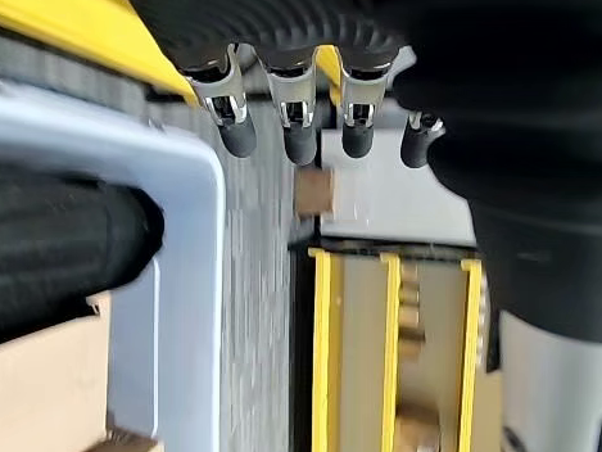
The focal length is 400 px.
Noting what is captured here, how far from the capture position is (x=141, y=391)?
0.431 m

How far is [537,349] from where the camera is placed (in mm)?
59

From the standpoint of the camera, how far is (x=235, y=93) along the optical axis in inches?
5.83

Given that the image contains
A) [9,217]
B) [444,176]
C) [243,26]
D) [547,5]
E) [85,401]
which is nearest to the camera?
[547,5]

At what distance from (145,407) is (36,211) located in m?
0.241

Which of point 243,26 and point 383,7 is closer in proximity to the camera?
point 383,7

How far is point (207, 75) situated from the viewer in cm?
13.3

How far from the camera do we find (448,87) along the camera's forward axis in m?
0.056

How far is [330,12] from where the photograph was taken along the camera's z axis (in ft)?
0.244

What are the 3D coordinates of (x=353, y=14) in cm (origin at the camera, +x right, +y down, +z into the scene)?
(0.9, -3.7, 7.2)

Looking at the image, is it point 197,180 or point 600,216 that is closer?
point 600,216

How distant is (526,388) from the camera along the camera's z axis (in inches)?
2.44

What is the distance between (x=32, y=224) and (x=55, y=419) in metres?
0.161

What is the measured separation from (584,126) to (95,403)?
0.425 metres

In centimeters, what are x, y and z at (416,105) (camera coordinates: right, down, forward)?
(1.9, -1.9, 6.4)

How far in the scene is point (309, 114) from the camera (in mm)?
172

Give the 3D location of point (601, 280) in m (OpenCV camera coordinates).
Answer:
(0.039, 0.007, 0.050)

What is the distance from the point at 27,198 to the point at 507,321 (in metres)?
0.336

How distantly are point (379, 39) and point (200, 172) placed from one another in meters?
0.313

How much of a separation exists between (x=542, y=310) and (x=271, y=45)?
0.075 meters

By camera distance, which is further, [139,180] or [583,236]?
[139,180]

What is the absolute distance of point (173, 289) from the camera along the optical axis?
429 mm

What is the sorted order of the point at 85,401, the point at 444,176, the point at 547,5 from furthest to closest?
1. the point at 85,401
2. the point at 444,176
3. the point at 547,5
